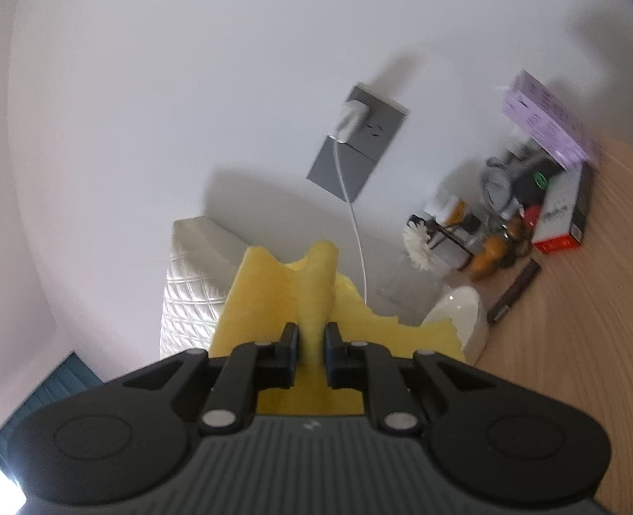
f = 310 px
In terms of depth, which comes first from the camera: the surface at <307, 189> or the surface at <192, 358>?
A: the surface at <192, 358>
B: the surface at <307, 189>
A
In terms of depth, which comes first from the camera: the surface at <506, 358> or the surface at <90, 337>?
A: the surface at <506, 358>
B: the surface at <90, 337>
A
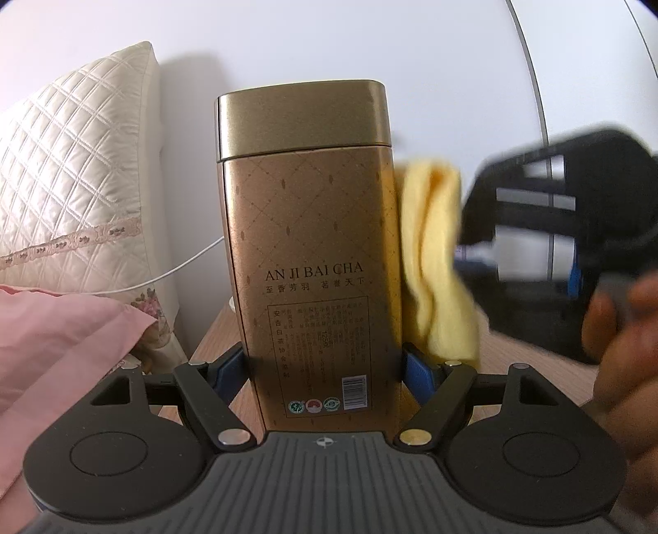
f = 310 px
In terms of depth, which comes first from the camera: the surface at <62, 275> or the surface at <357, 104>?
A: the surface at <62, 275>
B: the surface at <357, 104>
B
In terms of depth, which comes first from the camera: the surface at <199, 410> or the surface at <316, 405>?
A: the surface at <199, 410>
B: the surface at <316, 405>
A
